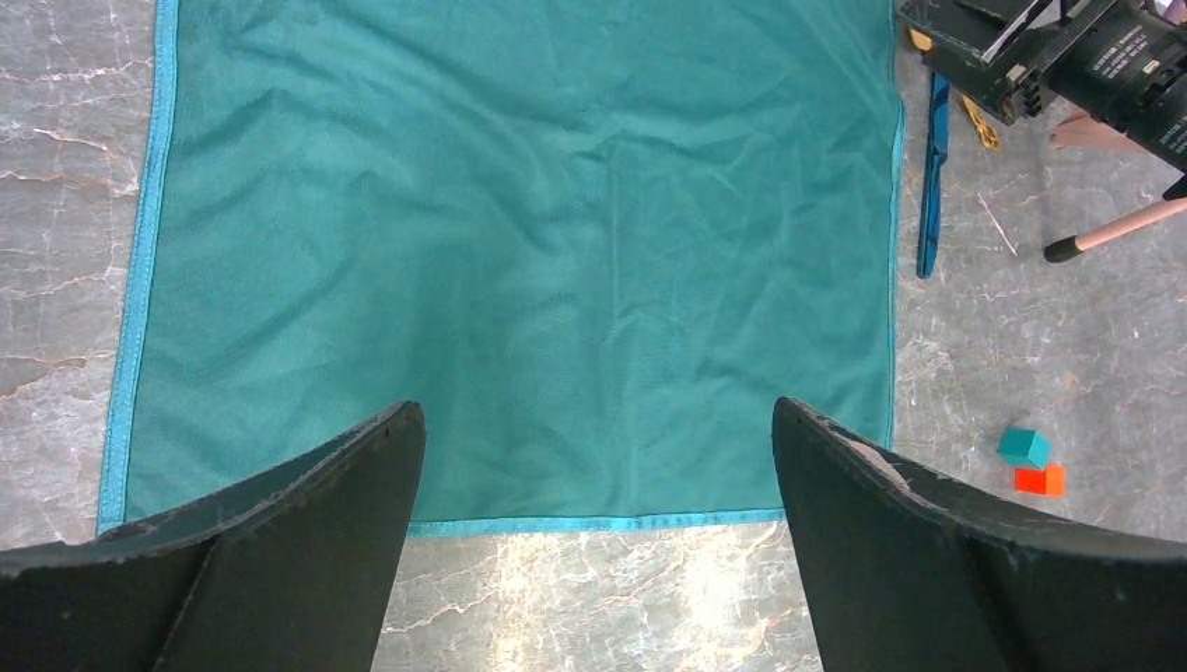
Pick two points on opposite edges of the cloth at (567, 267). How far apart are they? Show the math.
Actual size ~ 48.3 cm
Edges: (132, 267), (897, 267)
Size in the image = 897 - 132 = 765 px
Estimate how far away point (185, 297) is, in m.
0.278
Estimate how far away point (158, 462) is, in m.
0.270
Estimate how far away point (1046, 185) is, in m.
0.558
